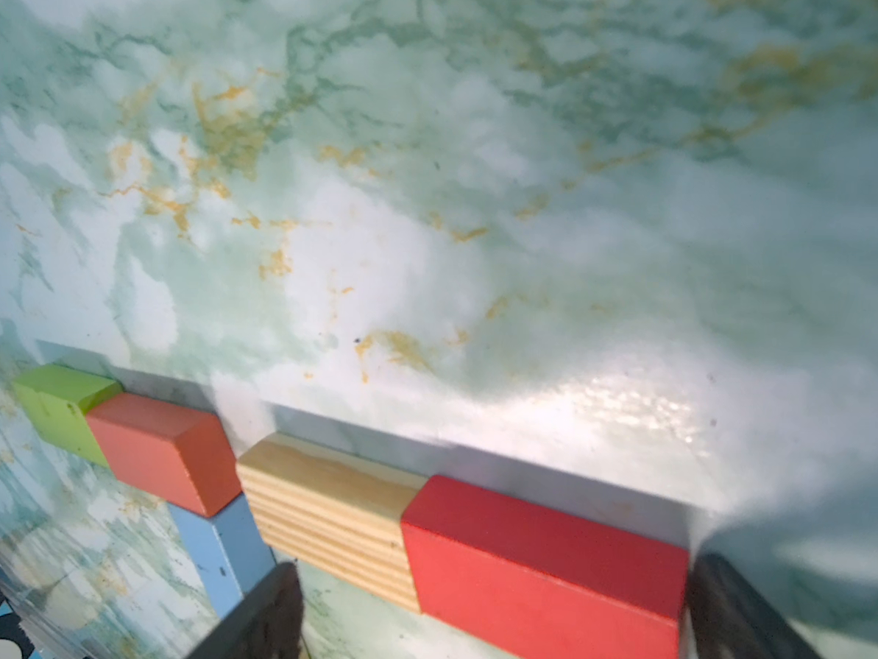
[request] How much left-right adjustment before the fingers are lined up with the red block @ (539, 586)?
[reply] right 0.010 m
